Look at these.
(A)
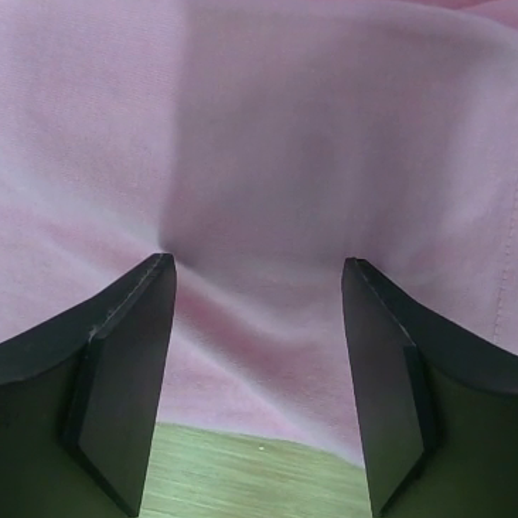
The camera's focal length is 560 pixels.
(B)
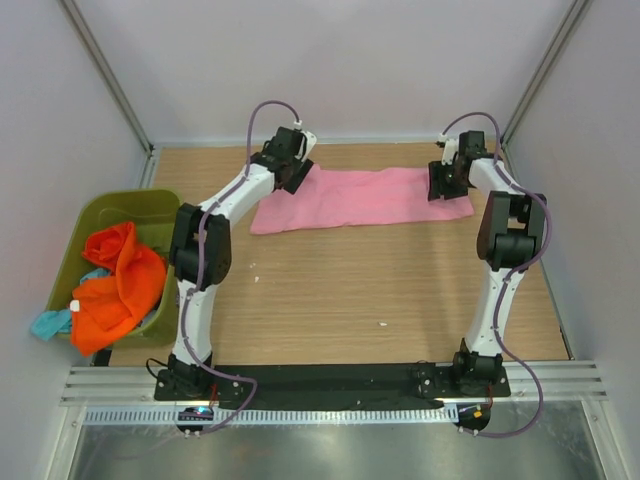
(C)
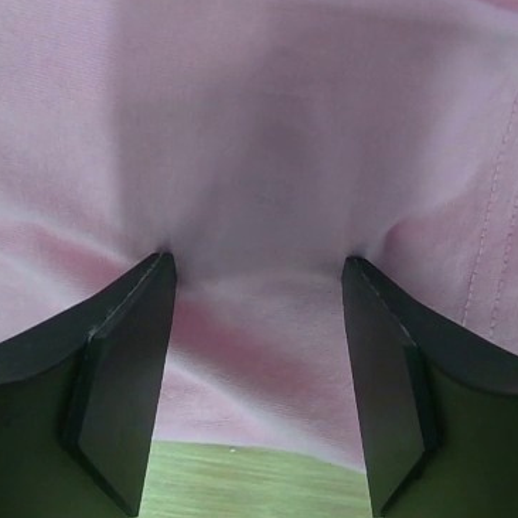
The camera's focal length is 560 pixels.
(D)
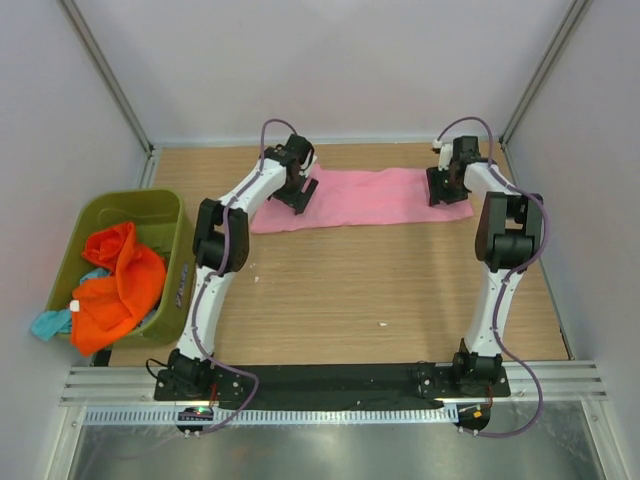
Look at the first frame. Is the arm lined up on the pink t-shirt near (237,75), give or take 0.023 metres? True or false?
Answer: false
